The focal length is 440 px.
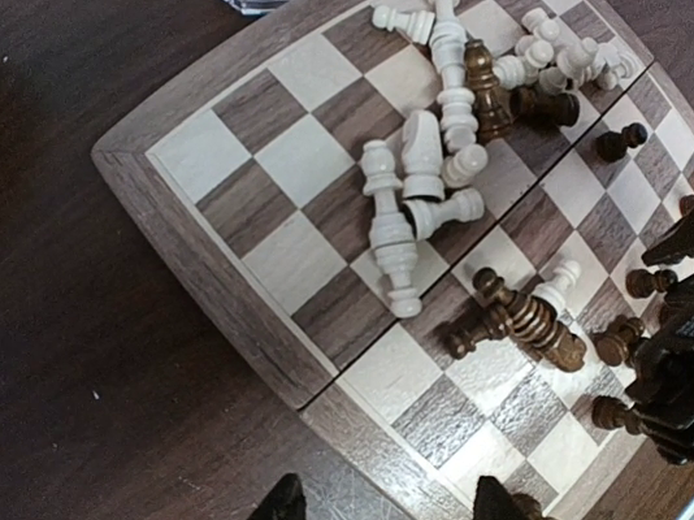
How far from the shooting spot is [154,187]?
16.8 cm

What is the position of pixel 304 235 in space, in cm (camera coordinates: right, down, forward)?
(-1.7, -0.9, 17.2)

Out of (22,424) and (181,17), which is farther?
(181,17)

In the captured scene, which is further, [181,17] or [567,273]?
[181,17]

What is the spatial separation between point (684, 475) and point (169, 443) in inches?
12.24

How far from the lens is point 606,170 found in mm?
193

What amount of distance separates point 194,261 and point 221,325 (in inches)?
1.07

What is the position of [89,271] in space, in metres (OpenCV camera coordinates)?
(-0.122, 0.005, 0.184)

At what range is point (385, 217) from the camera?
0.532 ft

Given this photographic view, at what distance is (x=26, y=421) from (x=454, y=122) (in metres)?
0.24

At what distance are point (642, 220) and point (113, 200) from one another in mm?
266

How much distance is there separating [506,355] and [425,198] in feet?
0.25

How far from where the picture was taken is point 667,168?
0.654ft

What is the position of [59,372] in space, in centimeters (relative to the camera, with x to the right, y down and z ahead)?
(-13.9, 5.2, 17.6)

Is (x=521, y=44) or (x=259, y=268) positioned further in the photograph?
(x=521, y=44)

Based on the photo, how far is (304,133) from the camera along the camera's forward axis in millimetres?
177

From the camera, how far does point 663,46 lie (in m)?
0.24

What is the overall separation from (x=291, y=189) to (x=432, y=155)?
0.188ft

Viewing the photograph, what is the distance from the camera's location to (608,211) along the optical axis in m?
0.19

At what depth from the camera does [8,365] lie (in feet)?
0.57

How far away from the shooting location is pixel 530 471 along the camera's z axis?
170 mm
